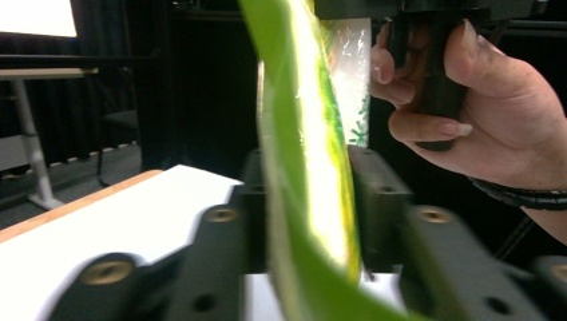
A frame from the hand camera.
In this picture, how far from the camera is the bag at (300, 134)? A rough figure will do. Roughly 74 mm
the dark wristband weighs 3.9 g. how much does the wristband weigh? 3.9 g
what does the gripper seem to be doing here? grasping a green package
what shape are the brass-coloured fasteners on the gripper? they're round.
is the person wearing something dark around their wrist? yes, there's a dark band on their wrist.
